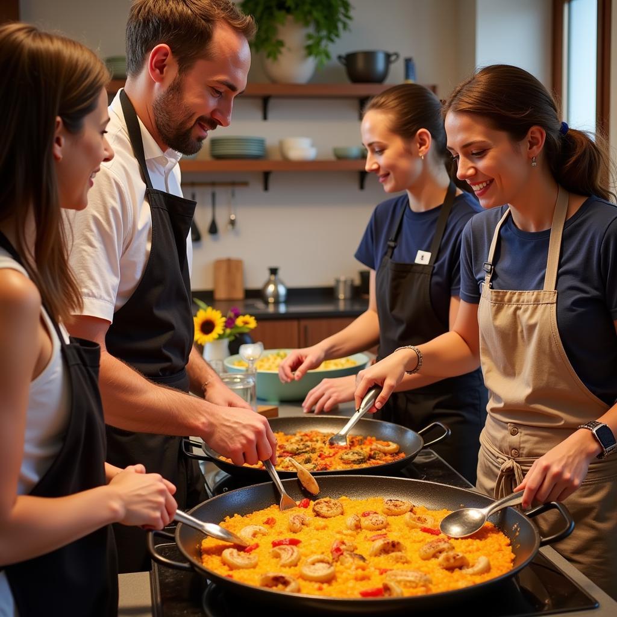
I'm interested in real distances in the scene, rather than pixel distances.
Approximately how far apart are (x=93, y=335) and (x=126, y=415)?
7.0 inches

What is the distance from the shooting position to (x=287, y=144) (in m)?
5.14

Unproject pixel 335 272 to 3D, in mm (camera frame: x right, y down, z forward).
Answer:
(204, -267, 5586)

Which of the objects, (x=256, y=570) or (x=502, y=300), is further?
(x=502, y=300)

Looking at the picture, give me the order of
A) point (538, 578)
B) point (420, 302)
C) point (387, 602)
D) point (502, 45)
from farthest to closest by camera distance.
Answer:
point (502, 45), point (420, 302), point (538, 578), point (387, 602)

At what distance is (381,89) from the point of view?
16.8ft

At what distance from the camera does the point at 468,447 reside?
2.44 metres

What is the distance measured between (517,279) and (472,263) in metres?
0.21

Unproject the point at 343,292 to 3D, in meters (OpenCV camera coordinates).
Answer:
(0.25, -0.12, 5.41)

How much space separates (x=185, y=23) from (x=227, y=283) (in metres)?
3.68

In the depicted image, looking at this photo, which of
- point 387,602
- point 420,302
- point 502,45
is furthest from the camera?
point 502,45

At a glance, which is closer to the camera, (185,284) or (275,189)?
(185,284)

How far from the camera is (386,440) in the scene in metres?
1.93

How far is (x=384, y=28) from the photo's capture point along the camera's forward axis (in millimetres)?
5414

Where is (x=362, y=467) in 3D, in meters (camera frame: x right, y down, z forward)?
(0.11, 0.33, 1.53)

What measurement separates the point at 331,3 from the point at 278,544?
4415 mm

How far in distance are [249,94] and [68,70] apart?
4.22 meters

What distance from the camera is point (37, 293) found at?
0.93 metres

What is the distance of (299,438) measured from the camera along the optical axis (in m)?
1.93

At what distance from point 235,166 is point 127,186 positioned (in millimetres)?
3451

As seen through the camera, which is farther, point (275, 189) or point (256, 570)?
point (275, 189)

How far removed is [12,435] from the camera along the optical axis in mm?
895

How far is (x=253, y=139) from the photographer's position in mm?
5078
